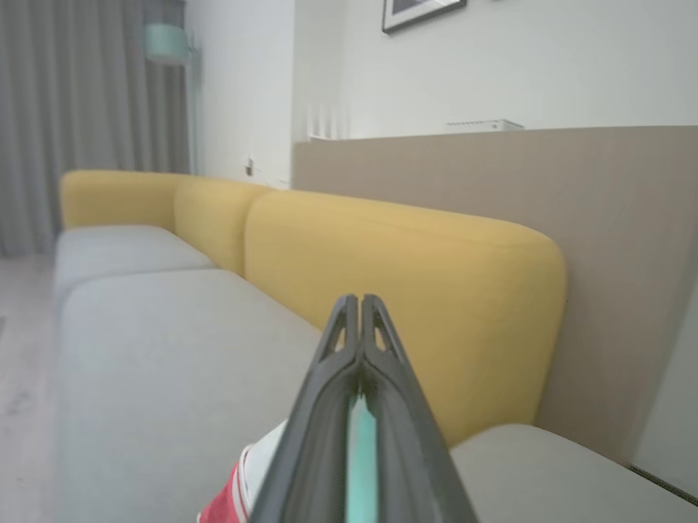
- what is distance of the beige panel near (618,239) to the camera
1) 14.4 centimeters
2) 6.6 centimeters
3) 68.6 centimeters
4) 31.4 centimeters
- 3) 68.6 centimeters
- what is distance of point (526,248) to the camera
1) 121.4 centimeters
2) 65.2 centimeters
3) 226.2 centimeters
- 2) 65.2 centimeters
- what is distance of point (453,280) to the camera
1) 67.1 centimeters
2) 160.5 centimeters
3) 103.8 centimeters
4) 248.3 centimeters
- 1) 67.1 centimeters
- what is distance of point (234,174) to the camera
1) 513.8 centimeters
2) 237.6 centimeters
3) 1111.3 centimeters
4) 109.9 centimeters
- 2) 237.6 centimeters
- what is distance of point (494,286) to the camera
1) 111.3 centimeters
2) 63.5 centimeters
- 2) 63.5 centimeters
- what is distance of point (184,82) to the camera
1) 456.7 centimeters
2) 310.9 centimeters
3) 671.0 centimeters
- 2) 310.9 centimeters
